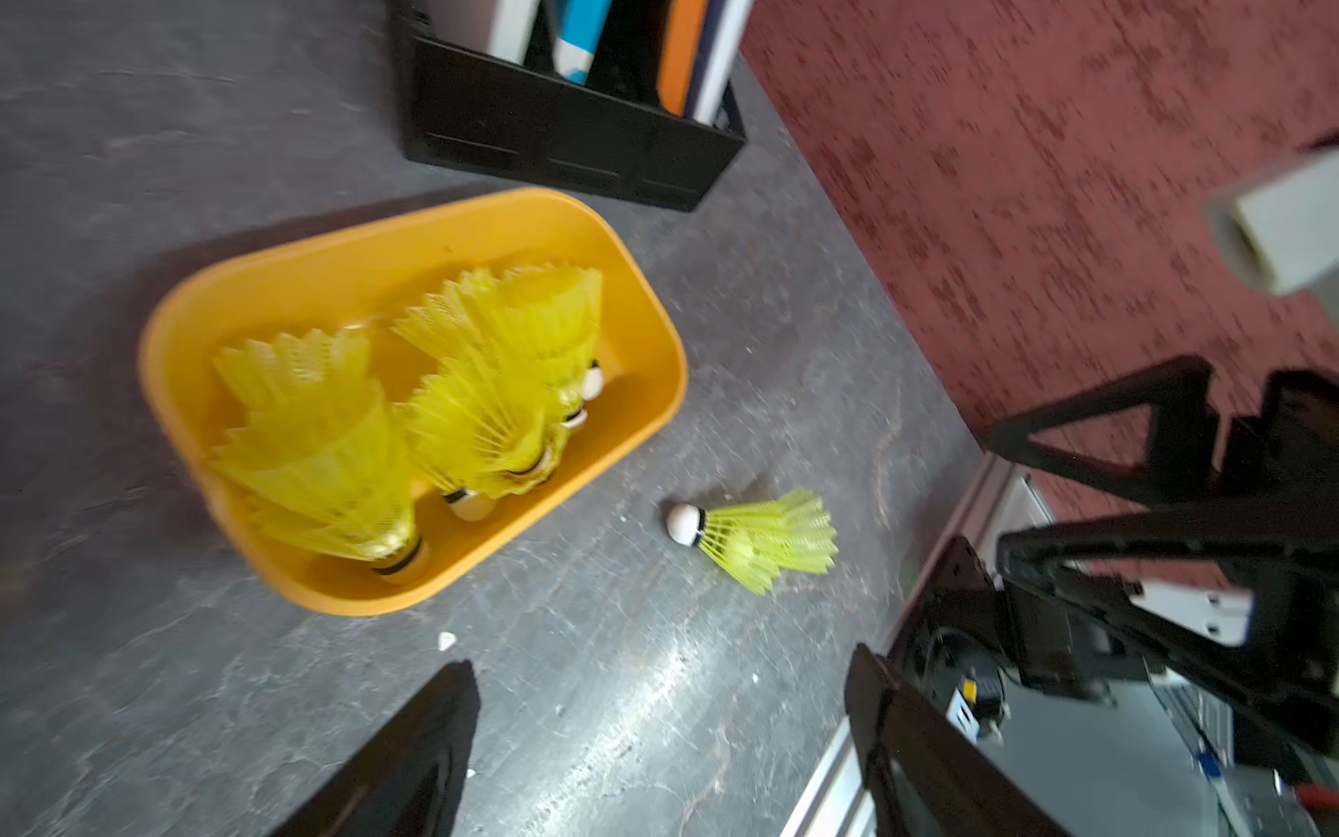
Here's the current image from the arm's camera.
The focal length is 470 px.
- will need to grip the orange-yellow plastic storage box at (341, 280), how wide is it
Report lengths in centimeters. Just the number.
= 16.5
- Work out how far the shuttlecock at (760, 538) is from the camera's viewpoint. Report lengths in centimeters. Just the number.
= 34.1
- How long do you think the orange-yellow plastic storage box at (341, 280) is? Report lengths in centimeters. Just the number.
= 24.8
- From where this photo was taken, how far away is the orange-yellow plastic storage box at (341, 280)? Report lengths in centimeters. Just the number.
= 24.9
